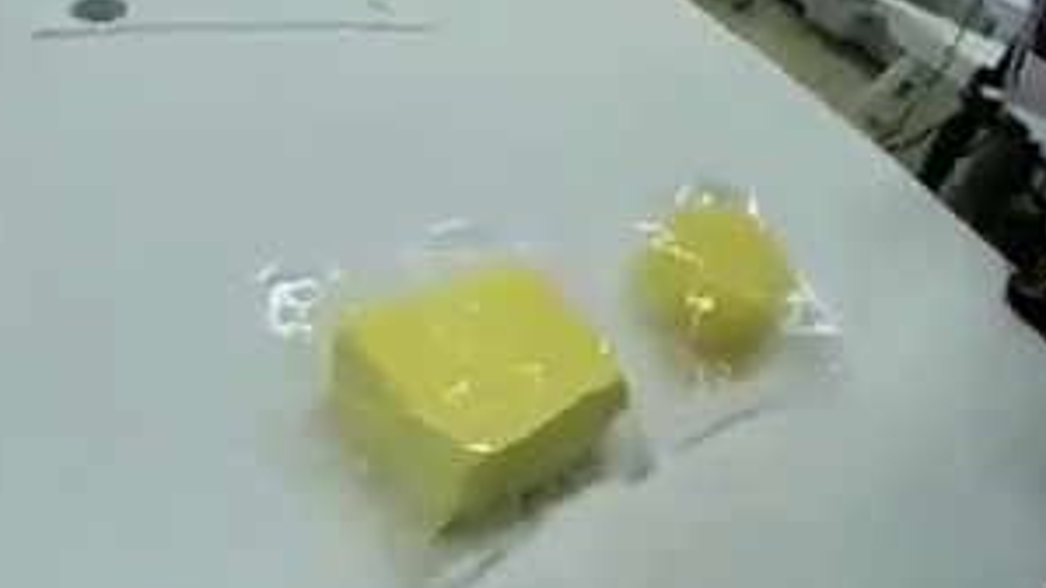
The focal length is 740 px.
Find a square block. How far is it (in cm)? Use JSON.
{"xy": [477, 386], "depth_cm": 23.3}
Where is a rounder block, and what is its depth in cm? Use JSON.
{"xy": [708, 274], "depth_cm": 34.5}
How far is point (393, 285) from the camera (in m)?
0.31
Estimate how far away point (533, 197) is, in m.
0.40
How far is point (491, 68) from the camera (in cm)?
50.5
